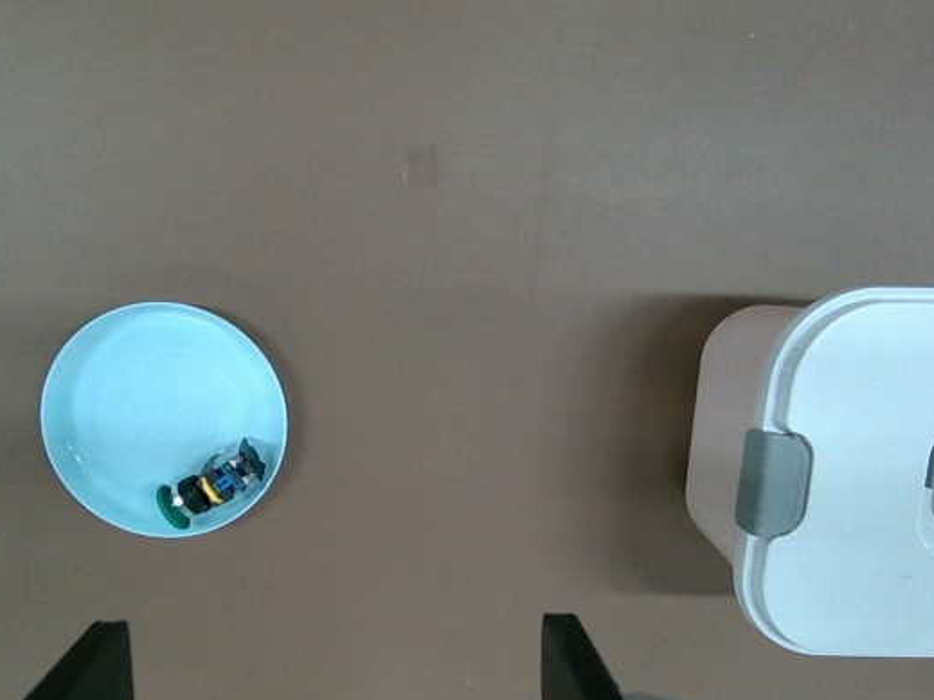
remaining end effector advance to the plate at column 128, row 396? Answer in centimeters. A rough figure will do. around 37 cm
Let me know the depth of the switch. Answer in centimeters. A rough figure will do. around 51 cm
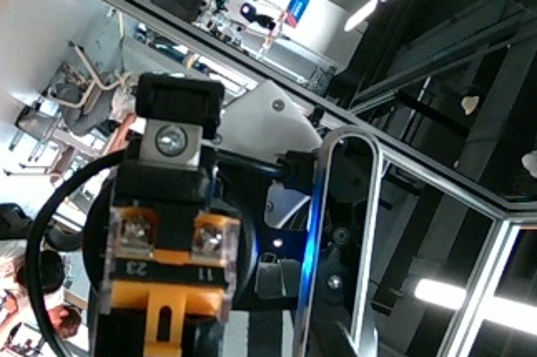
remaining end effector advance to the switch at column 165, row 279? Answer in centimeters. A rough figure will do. around 3 cm
